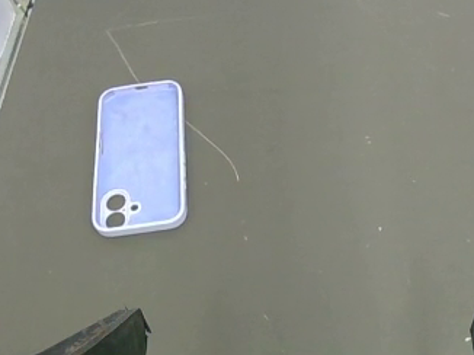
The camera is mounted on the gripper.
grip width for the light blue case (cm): 8.1
